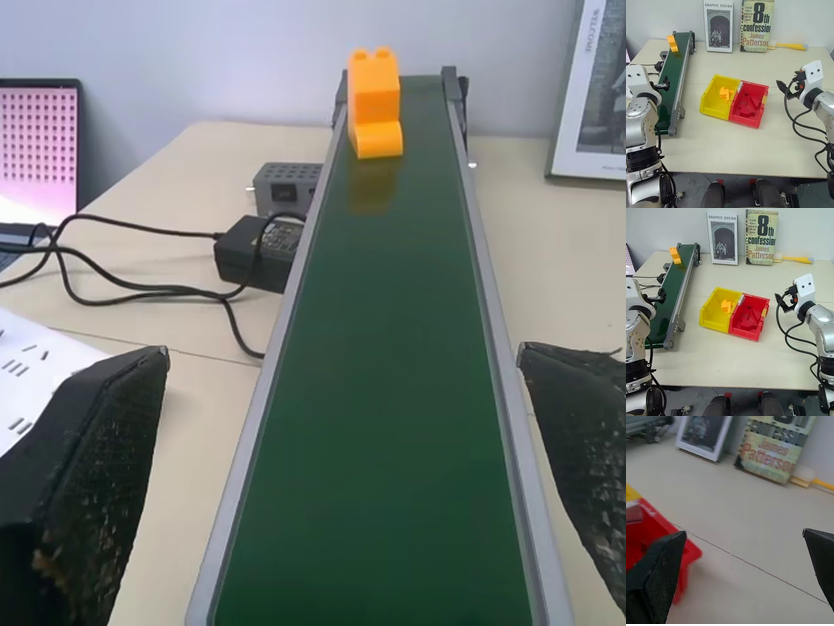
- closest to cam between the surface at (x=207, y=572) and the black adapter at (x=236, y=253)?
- The surface at (x=207, y=572).
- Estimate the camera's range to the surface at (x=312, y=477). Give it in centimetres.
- Roughly 17.2 cm.
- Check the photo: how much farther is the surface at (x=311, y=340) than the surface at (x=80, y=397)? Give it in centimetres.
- Roughly 15.5 cm.
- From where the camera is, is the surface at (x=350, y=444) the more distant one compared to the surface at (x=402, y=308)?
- No.
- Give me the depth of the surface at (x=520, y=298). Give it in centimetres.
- Roughly 35.0 cm.
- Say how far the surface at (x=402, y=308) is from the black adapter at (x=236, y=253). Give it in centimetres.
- Roughly 16.9 cm.
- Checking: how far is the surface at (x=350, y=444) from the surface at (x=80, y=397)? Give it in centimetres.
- Roughly 12.3 cm.
